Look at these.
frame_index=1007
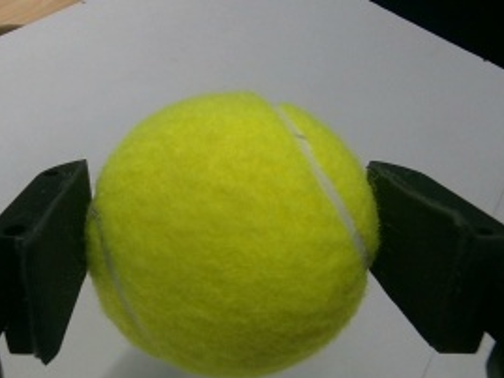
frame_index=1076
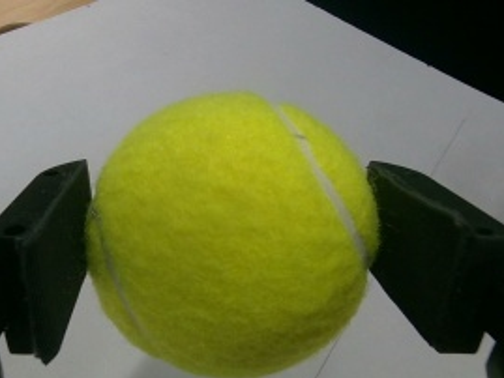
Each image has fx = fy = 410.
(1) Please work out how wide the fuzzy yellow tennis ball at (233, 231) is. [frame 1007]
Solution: approx. 62 mm
